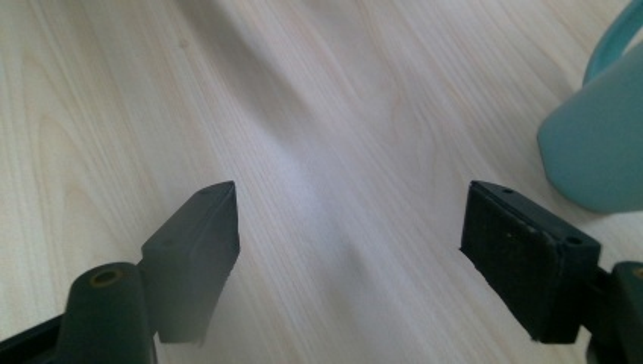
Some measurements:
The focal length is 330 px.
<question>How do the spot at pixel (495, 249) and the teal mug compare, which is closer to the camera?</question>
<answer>the spot at pixel (495, 249)</answer>
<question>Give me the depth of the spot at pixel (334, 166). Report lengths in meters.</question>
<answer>0.183 meters</answer>
